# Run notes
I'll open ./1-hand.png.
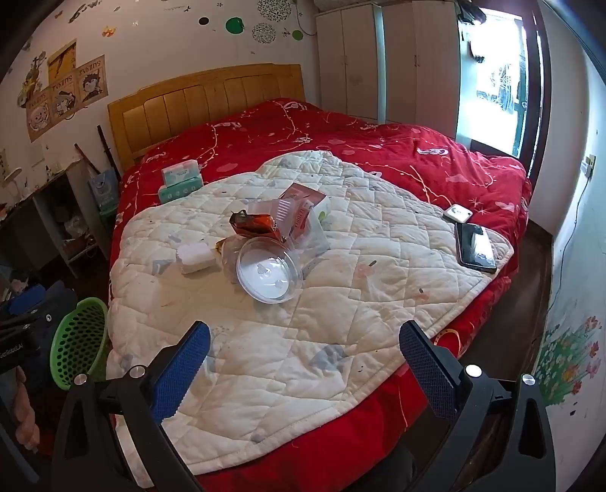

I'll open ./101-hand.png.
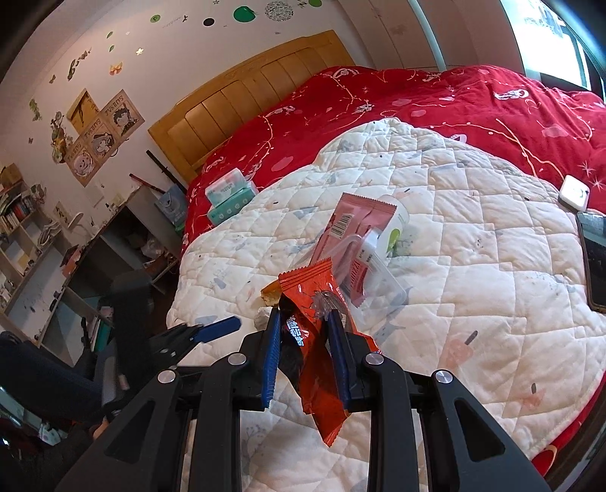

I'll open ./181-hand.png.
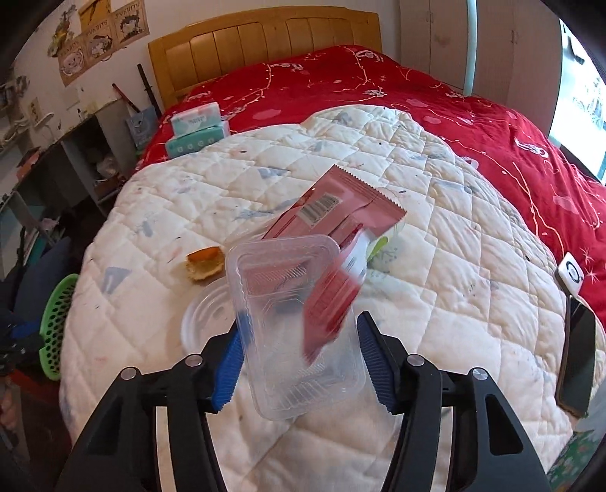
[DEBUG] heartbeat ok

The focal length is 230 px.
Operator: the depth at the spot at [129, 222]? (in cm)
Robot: 29.6 cm
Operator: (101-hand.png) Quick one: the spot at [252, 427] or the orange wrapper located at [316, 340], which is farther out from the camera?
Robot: The spot at [252, 427]
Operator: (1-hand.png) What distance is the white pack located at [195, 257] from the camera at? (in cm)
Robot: 35.9 cm
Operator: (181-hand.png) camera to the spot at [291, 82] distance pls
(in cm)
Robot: 96.4 cm
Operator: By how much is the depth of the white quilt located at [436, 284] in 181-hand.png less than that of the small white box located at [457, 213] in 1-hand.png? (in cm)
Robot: 27.1 cm
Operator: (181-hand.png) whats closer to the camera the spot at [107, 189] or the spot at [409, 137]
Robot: The spot at [409, 137]
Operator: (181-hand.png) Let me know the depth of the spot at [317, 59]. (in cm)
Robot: 110.8 cm
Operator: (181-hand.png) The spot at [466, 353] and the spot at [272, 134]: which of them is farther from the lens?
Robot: The spot at [272, 134]
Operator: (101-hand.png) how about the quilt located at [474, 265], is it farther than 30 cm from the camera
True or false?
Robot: False
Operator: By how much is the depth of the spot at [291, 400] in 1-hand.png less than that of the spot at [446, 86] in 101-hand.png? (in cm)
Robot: 49.4 cm
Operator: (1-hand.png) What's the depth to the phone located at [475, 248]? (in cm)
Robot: 35.7 cm
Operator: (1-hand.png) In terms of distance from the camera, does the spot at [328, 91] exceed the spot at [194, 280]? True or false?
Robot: True
